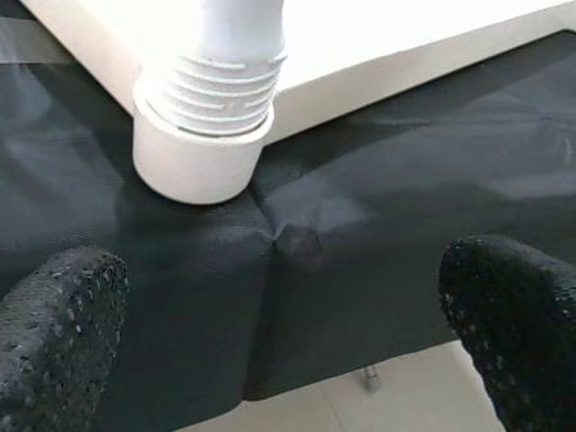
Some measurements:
* **depth at the spot at (4,337) (centimetres):** 6.2
* **depth at the spot at (433,189) (centimetres):** 24.2
* **depth at the spot at (80,139) (centimetres):** 19.9
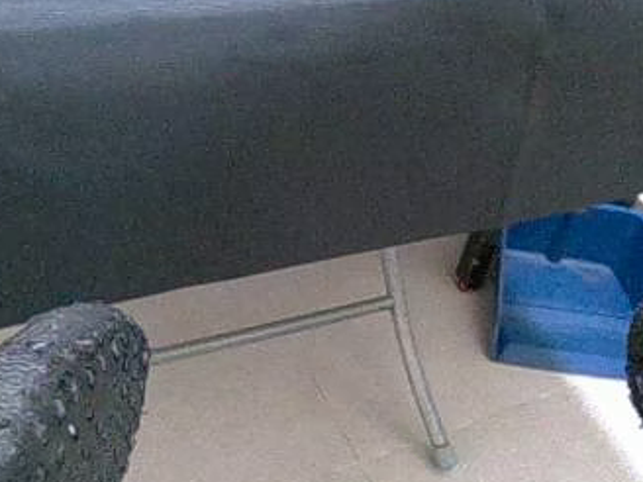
* **depth at the spot at (93,343) (centimetres):** 8.3
* **depth at the spot at (467,48) (centimetres):** 27.1
* **depth at the spot at (169,42) (centimetres):** 23.7
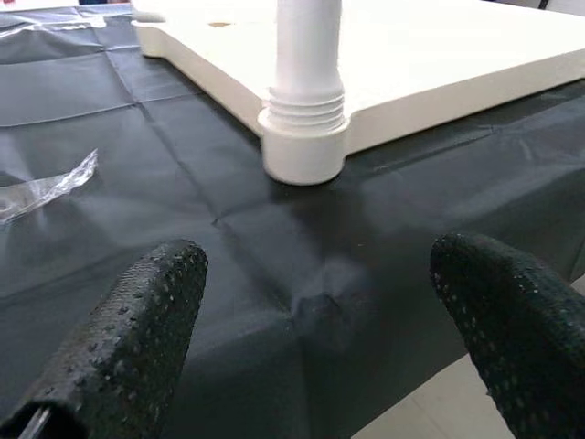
* **depth at the spot at (16,173) (centimetres):** 23.2
* **depth at the spot at (168,299) (centimetres):** 7.3
* **depth at the spot at (357,194) (centimetres):** 21.4
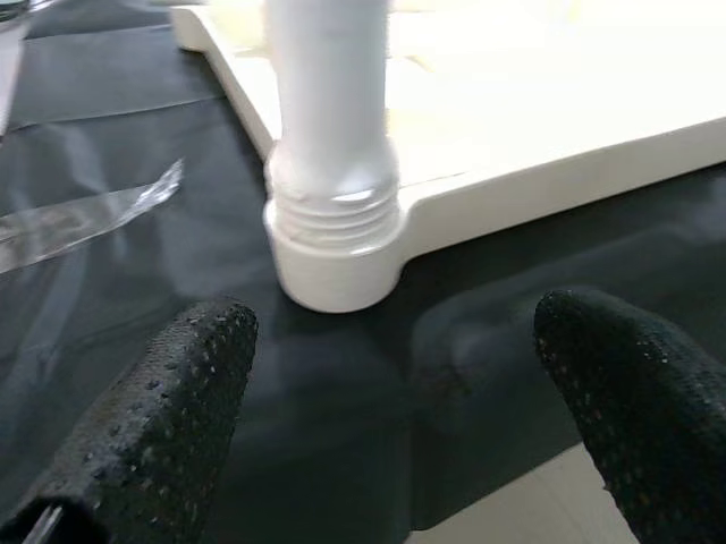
* **depth at the spot at (69,398) (centimetres):** 16.0
* **depth at the spot at (436,393) (centimetres):** 16.3
* **depth at the spot at (413,68) (centimetres):** 33.3
